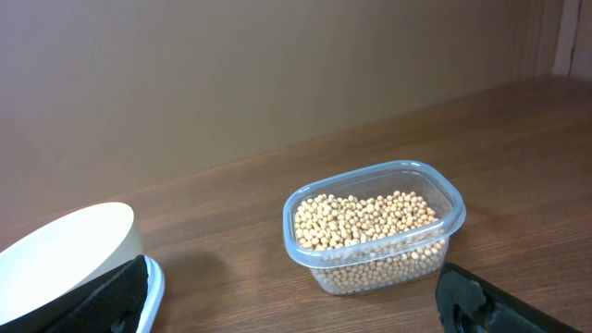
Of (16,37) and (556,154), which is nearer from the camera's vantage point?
(556,154)

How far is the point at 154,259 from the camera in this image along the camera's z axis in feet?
1.372

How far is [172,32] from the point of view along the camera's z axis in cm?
51.1

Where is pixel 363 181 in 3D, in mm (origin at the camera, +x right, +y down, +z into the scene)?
(79, 17, 332)

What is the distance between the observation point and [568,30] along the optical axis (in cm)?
54.3

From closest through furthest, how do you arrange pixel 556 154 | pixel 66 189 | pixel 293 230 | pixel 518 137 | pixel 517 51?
1. pixel 293 230
2. pixel 556 154
3. pixel 518 137
4. pixel 517 51
5. pixel 66 189

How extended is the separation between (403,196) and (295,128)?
1.072 ft

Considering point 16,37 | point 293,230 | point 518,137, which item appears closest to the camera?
point 293,230

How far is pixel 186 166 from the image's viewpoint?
2.081 ft

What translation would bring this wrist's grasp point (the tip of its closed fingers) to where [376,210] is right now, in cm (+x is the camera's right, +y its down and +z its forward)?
(8.8, 1.2, 22.2)

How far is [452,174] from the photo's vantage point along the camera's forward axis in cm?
40.3

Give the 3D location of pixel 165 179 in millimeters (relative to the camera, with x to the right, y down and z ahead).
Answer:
(-276, 30, 646)

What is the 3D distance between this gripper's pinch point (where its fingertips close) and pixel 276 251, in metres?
0.281

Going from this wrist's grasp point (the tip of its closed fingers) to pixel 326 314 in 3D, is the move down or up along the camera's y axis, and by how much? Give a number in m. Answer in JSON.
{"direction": "down", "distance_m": 0.103}

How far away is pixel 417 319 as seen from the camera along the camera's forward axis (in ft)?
0.816

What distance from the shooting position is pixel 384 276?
264mm

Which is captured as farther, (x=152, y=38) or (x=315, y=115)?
(x=315, y=115)

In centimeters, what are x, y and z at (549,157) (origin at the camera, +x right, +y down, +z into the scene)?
(32.7, -1.1, 37.7)

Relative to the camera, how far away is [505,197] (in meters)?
0.340

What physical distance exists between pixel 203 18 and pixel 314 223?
0.410m

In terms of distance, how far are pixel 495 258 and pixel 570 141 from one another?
0.243 metres

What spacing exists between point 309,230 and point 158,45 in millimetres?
438

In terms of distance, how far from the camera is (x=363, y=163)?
490 mm

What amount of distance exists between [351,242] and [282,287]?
0.331 feet

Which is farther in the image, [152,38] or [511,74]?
[511,74]

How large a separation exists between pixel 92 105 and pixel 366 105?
527mm

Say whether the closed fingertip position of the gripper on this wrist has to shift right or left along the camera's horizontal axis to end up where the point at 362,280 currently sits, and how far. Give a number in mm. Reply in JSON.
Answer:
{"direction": "right", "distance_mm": 62}
